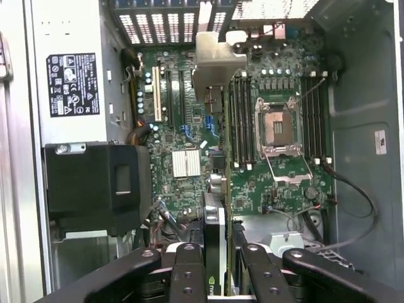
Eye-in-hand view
Distance of the gpu near (214, 224) from the lens? (in centimeters) Tell me briefly. The camera is 13.0 centimetres from the gpu near (214, 224).
Distance of pixel (98, 135) from the lens? (in centimeters) Tell me briefly. The camera is 25.8 centimetres from pixel (98, 135).
Distance of the uncovered CPU socket near (277, 126) from the lens? (in centimeters) Tell me briefly. The camera is 41.7 centimetres from the uncovered CPU socket near (277, 126).
Distance of pixel (235, 21) from the lens? (in centimeters) Tell me briefly. The camera is 37.7 centimetres from pixel (235, 21).
Distance of pixel (193, 182) from the lens? (in centimeters) Tell me briefly. The camera is 40.9 centimetres from pixel (193, 182).
